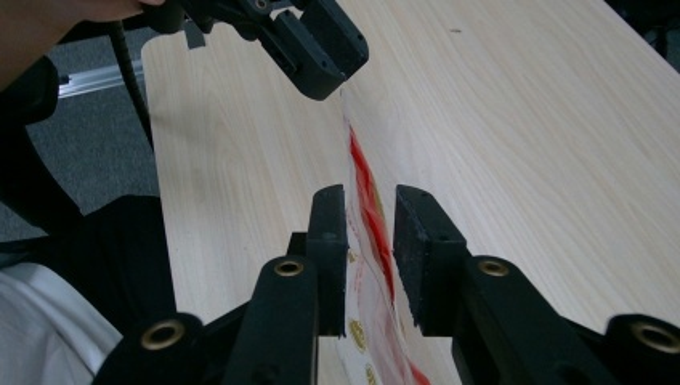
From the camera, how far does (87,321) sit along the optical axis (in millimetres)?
318

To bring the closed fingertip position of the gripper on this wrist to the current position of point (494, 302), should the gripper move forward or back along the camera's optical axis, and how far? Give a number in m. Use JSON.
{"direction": "back", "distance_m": 0.051}

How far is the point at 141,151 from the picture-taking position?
3.457 ft

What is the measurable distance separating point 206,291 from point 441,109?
297 millimetres

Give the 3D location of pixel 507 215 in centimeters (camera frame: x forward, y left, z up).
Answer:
(32.8, -15.9, -2.2)

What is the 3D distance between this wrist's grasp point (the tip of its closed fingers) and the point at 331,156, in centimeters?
24.6

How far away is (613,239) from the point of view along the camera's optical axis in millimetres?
319

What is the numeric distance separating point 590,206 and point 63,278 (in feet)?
1.71

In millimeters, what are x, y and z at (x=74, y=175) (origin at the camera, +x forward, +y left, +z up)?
(1022, 783, 49)

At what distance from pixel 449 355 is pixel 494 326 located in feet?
0.82

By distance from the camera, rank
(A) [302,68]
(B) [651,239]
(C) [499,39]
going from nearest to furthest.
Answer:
(A) [302,68]
(B) [651,239]
(C) [499,39]

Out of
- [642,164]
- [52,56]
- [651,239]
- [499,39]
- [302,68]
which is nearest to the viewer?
[302,68]

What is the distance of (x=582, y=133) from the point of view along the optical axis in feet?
1.21

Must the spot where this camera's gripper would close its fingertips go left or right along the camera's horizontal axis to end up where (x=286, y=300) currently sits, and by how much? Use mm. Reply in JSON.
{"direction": "left", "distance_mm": 18}

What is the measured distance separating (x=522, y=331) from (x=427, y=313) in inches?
1.08

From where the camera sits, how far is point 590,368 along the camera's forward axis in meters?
0.05

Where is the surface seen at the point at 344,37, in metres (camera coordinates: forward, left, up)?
(0.170, -0.002, 0.076)

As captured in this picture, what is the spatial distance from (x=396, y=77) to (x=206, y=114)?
0.22 meters

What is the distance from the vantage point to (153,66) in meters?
0.41

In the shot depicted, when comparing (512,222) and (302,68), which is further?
(512,222)

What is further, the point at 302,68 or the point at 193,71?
the point at 193,71

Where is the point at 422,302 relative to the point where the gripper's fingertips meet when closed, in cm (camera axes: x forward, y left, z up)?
(-3.3, -1.0, -1.9)

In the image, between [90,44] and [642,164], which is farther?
[90,44]

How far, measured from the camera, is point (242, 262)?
0.31m

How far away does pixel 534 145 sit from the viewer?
0.36 m

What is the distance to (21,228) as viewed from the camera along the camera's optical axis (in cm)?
97.4

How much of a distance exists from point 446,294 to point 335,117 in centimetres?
31.5
